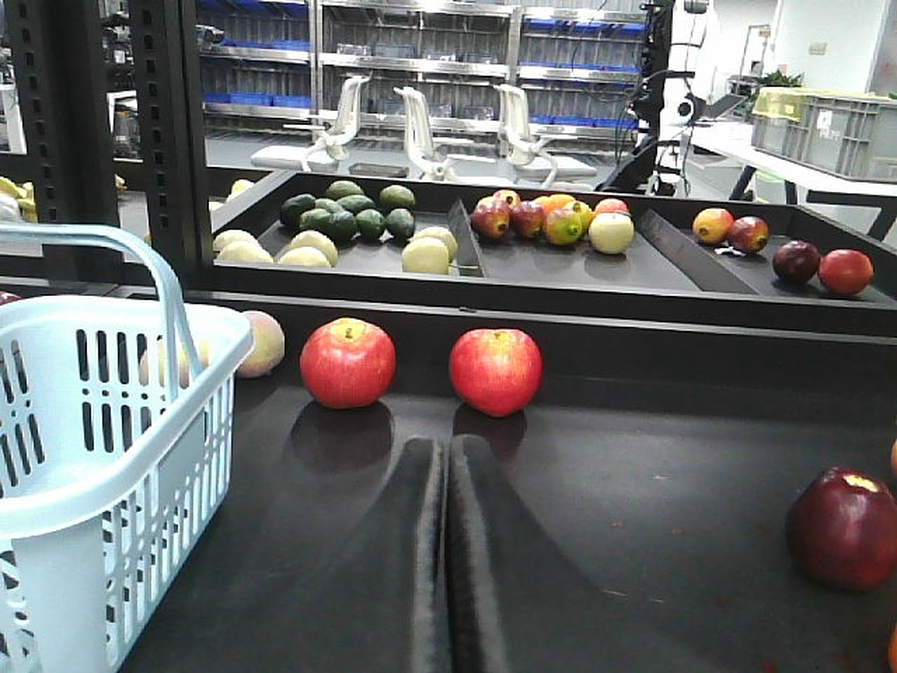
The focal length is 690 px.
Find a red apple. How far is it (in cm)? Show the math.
Pixel: (346, 361)
Edges: (300, 363), (394, 363)
Span in the image = 394 - 300 = 94 px
True span ≈ 9.5 cm
Depth = focal length · true span / span in the image = 690 · 9.5 / 94 = 69.7 cm
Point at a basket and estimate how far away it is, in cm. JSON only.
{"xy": [114, 484], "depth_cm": 33.7}
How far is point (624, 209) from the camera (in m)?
1.48
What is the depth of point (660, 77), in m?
2.21
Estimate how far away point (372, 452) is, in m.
0.66
